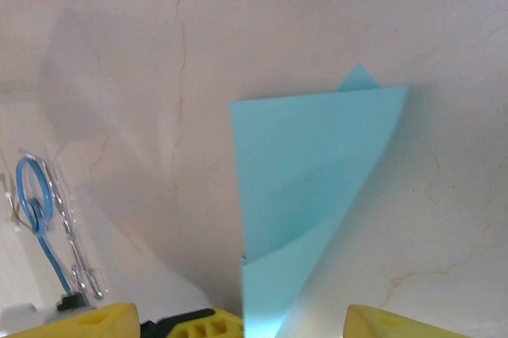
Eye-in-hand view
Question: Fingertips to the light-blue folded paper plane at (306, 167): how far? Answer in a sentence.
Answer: The straight-line distance between the gripper tips and the light-blue folded paper plane at (306, 167) is 3.7 inches.

